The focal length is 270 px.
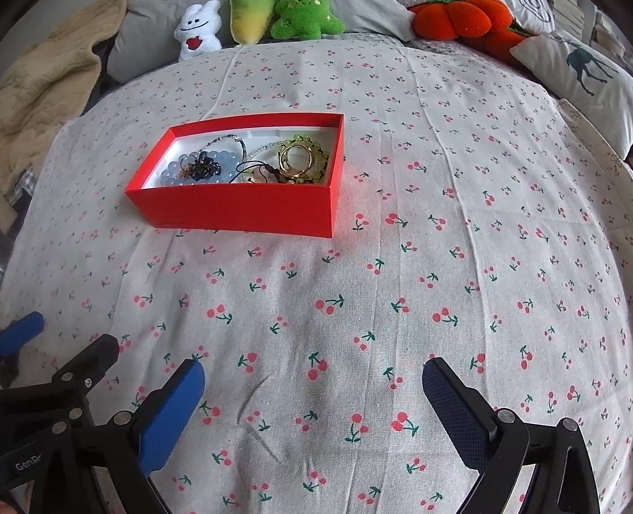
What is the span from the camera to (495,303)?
16.3 cm

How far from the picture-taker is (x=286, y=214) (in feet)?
0.618

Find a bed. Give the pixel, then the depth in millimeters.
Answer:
(464, 163), 239 millimeters

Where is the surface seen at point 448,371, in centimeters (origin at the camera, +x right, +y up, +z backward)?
(5.0, -4.2, -8.5)

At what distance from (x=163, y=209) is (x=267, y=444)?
197mm

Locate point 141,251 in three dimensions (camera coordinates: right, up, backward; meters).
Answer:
(-0.163, 0.009, -0.210)

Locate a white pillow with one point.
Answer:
[584,73]

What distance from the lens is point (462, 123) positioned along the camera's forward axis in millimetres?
287

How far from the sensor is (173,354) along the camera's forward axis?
0.162m

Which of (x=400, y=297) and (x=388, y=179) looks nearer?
(x=400, y=297)

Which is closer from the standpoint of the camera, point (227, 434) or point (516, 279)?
point (227, 434)

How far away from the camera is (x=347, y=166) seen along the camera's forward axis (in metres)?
0.244

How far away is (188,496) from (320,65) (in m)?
0.512

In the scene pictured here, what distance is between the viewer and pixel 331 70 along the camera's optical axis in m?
0.331

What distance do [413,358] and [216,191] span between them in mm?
173

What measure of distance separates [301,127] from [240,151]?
57mm

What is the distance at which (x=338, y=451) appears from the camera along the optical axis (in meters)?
0.119

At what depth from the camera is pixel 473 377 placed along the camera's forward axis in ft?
0.459

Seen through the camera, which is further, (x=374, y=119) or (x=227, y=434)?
(x=374, y=119)

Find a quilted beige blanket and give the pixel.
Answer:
(32, 107)
